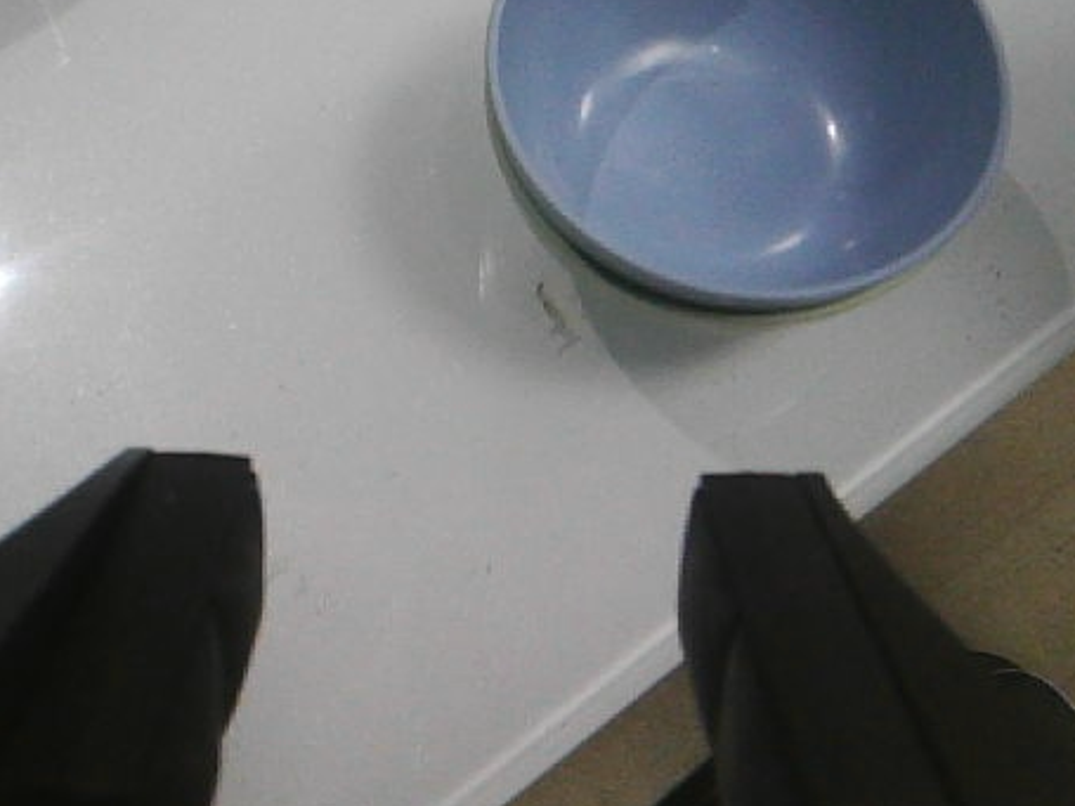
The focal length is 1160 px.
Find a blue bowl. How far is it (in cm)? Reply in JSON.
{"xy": [747, 69], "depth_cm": 35.9}
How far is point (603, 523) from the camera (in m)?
0.32
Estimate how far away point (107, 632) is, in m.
0.09
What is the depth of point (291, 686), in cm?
30.5
